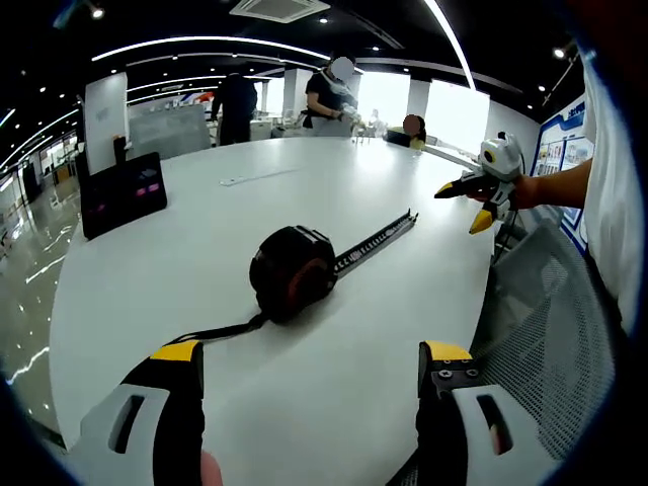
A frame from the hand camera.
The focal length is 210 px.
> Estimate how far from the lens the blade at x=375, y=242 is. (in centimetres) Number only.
33
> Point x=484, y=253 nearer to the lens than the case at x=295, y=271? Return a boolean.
False
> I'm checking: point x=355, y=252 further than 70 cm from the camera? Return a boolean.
False
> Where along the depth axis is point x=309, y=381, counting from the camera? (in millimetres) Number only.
167
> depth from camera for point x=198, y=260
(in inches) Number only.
11
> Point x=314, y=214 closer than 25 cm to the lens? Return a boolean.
False
